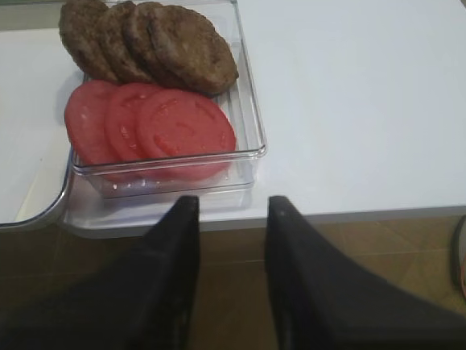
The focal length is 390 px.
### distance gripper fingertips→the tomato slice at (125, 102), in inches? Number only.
8.1

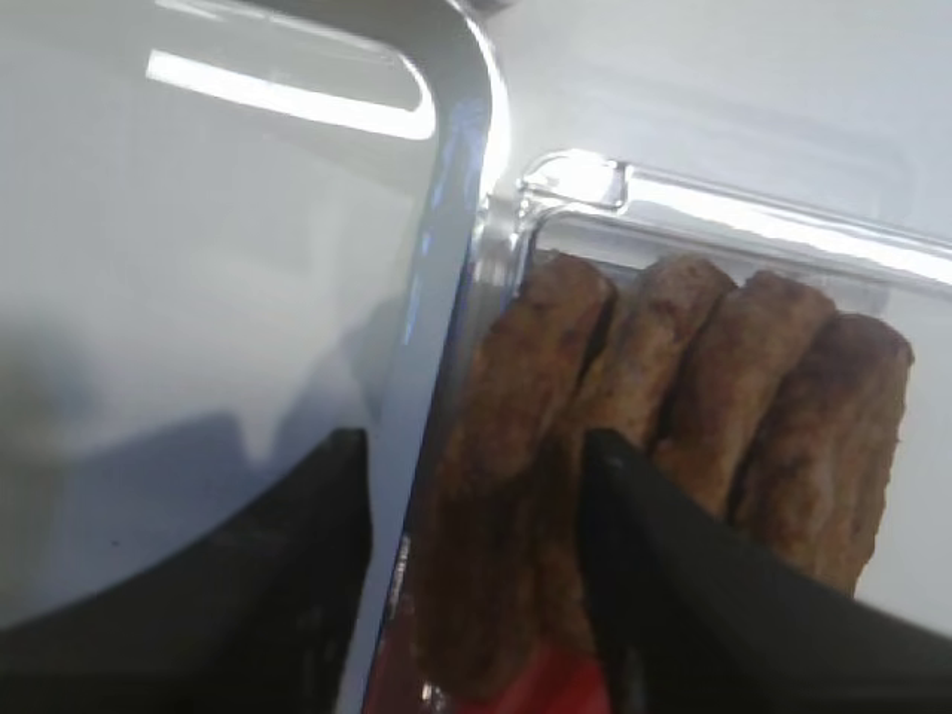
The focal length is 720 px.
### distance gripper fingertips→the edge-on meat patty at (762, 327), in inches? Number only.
2.6

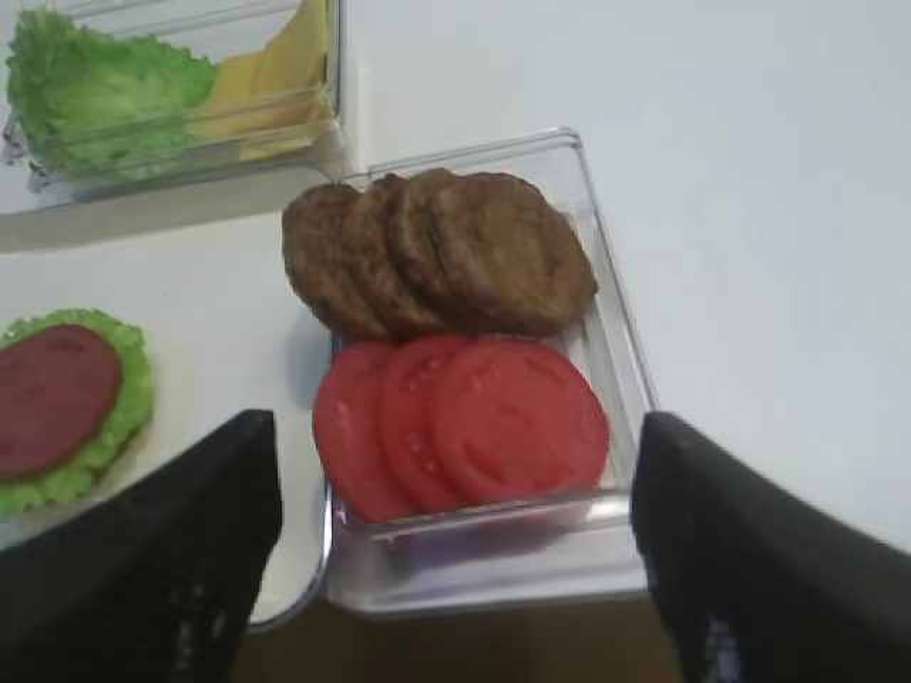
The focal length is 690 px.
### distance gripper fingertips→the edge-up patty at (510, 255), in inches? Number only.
8.5

